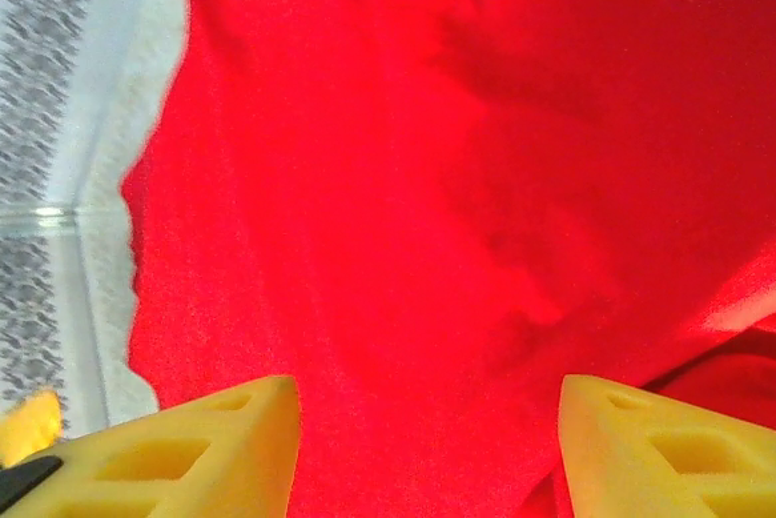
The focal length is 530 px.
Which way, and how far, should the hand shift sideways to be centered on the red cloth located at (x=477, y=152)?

right: 2.1 centimeters

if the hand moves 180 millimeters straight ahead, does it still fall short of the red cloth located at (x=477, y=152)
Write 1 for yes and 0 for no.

0

